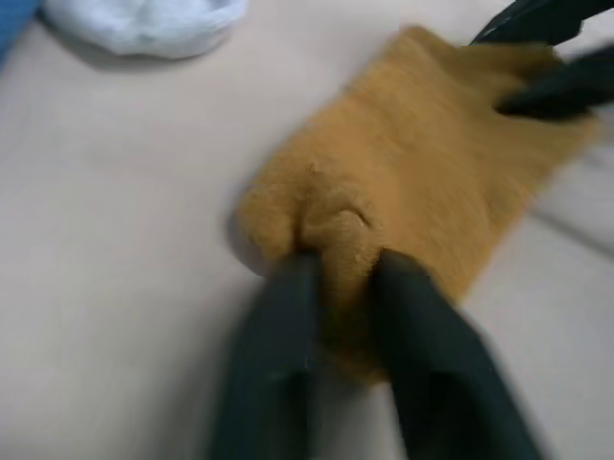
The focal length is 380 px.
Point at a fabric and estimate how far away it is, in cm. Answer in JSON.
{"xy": [410, 167], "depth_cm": 12.9}
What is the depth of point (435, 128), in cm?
14.5
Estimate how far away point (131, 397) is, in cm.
8.2
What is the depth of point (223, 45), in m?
0.153
